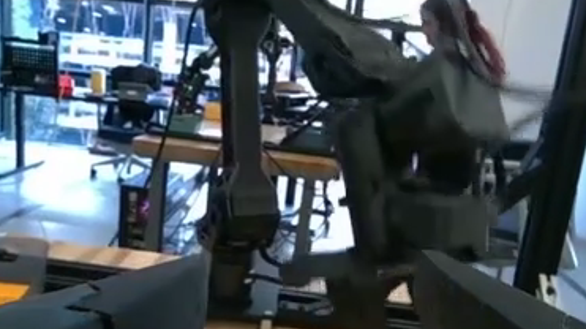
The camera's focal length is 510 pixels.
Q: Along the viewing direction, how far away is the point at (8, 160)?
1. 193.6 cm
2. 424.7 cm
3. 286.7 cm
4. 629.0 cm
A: 2
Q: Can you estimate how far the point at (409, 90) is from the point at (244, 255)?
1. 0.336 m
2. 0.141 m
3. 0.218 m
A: 1
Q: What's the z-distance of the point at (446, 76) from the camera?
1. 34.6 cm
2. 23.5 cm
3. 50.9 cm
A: 1
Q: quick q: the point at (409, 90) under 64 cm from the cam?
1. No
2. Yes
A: 2
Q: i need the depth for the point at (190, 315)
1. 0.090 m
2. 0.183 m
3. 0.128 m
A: 1
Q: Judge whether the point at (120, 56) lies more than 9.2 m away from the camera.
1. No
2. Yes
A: 1
